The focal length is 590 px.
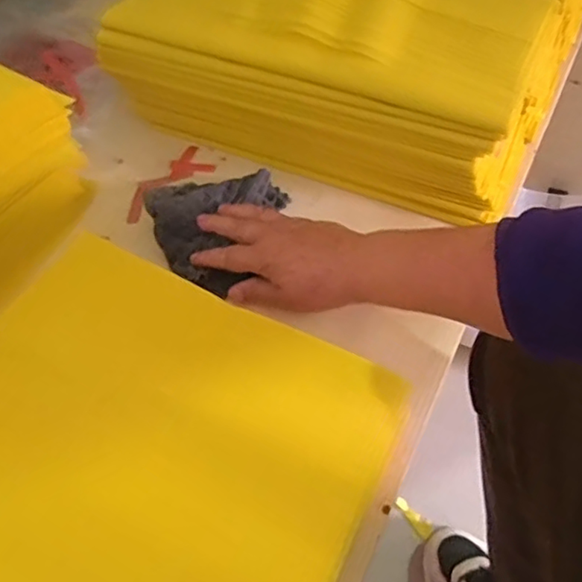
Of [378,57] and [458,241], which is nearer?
[458,241]

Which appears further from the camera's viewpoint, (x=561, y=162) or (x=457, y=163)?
(x=561, y=162)

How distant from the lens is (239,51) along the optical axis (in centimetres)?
45.7

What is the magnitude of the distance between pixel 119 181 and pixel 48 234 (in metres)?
0.088

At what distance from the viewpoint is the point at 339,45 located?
43.2cm

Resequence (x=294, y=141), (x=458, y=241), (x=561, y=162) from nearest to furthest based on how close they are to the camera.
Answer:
(x=458, y=241) → (x=294, y=141) → (x=561, y=162)

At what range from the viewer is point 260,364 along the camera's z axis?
395mm

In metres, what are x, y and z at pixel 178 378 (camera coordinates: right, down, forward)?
(-0.073, 0.055, 0.403)

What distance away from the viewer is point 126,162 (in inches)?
23.32

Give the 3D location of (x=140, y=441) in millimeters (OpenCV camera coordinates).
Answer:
(-93, 91, 388)

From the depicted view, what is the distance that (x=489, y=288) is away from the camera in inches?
13.85

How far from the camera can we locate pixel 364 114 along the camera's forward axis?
1.452ft

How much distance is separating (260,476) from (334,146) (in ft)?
0.901

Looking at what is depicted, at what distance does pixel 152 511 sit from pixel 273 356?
0.112m

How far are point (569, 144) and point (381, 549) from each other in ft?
2.060

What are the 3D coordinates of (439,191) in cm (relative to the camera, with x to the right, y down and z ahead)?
(12.8, -8.6, 49.3)

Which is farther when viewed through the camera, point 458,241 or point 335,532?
point 458,241

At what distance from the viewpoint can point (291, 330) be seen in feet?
1.339

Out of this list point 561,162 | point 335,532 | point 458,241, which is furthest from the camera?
point 561,162

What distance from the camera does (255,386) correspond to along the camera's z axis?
389 mm

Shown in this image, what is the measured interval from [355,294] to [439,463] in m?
0.516

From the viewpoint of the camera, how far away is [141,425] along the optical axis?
0.392m

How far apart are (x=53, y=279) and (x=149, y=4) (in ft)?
0.821
